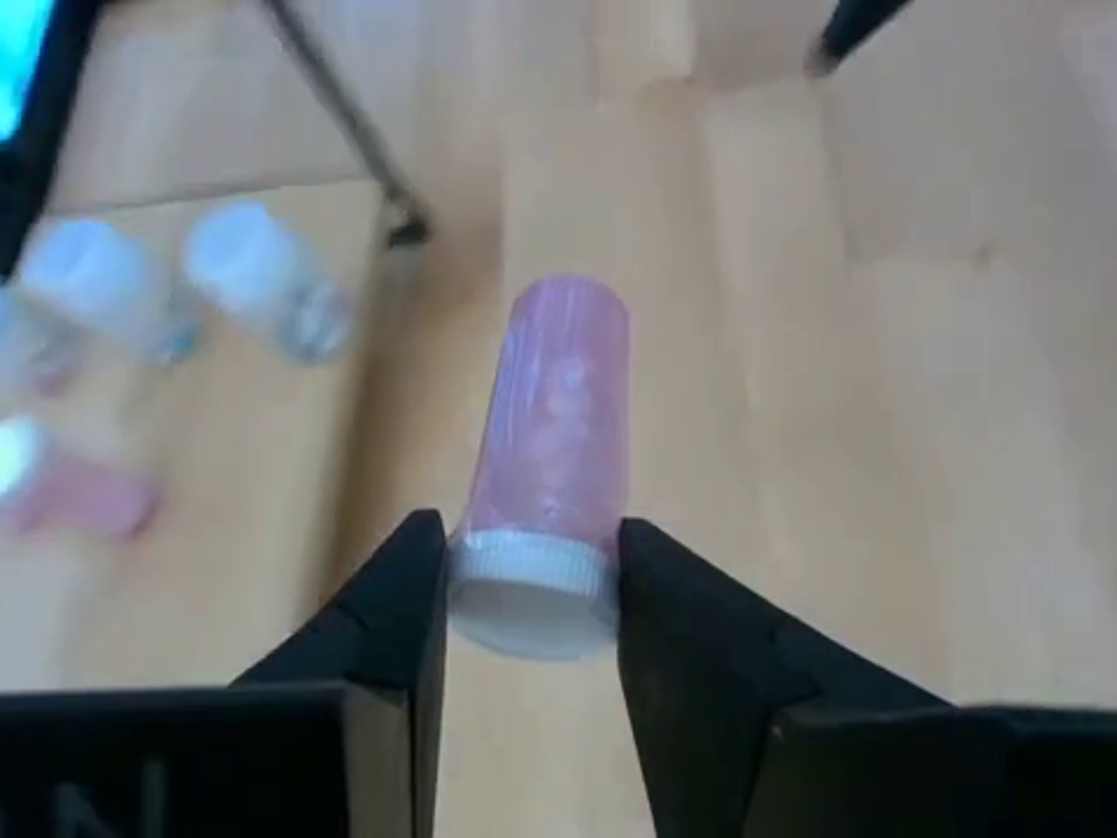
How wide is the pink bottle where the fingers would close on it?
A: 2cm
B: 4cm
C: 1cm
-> A
